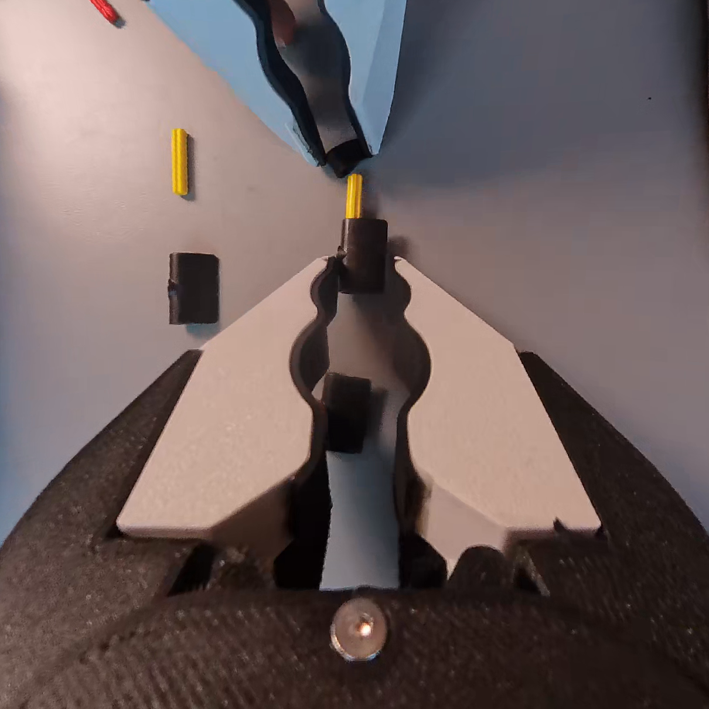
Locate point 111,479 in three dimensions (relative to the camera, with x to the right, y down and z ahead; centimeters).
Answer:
(-3.6, 1.8, 7.3)

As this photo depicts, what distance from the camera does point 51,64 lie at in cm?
16.9

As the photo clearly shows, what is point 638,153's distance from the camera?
0.475ft

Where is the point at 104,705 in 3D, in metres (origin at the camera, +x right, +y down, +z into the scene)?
(-0.024, 0.033, 0.049)

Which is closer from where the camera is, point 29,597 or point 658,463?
point 29,597

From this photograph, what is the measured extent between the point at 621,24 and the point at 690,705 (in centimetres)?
18.1

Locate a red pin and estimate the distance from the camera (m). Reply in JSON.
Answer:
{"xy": [100, 4], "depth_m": 0.160}

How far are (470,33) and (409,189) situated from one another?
0.190 ft

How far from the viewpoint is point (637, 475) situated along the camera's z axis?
0.240 feet

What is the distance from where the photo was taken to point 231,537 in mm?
67

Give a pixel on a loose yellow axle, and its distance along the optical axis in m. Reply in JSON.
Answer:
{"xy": [179, 162], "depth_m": 0.159}

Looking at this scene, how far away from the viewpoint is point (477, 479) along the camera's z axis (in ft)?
0.24

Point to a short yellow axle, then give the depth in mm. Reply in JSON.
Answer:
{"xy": [354, 196], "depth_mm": 150}

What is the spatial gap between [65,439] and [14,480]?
0.077 feet

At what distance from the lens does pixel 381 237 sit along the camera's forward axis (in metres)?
0.15

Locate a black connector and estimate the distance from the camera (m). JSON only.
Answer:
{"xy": [364, 253], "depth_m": 0.148}

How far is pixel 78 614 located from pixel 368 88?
0.420 feet

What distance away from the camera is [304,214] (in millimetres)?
159

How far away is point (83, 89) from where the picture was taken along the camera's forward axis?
167 mm
